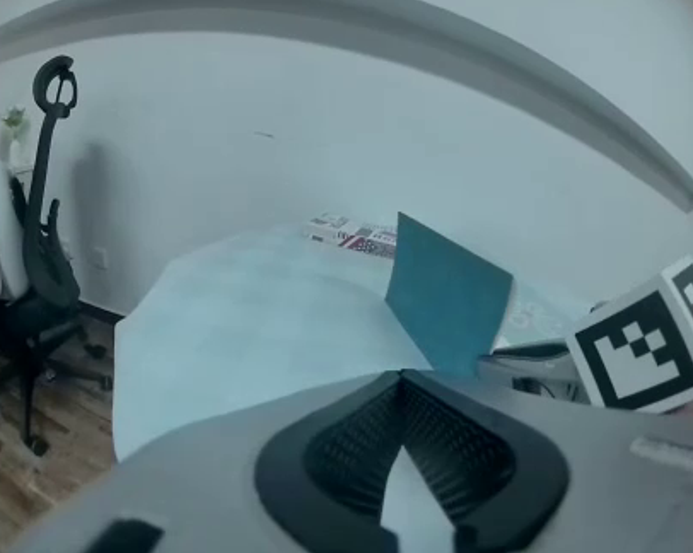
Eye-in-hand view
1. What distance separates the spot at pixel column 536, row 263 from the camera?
The spot at pixel column 536, row 263 sits about 977 mm away.
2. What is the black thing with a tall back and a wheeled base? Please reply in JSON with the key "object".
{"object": "office chair"}
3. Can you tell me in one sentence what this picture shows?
A gripper is seen close up in front of a table with a pale covering, with a teal sheet or panel held upright, a patterned box by the wall and a black office chair off to the left.
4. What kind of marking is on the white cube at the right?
It has a black square marker with a blocky, pixel-like white pattern inside.
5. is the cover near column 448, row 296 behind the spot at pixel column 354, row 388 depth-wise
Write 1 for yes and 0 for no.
1
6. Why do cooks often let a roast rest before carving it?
Resting helps the meat hold on to its juices, so less runs out when it is cut.
